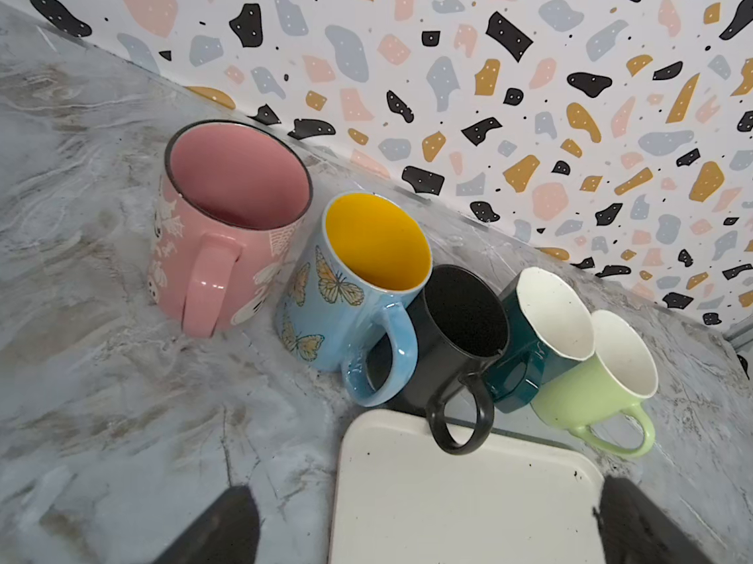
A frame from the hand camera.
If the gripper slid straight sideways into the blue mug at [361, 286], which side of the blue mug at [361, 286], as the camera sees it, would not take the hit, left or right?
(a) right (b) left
b
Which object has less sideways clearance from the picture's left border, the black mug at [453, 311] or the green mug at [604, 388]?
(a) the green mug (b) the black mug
b
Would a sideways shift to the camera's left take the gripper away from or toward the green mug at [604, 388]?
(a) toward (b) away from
b
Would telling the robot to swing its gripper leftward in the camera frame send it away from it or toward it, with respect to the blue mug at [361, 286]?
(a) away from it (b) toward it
b
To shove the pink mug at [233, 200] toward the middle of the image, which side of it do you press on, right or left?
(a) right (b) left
b
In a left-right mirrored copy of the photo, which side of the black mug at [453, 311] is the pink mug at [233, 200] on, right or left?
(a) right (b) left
a
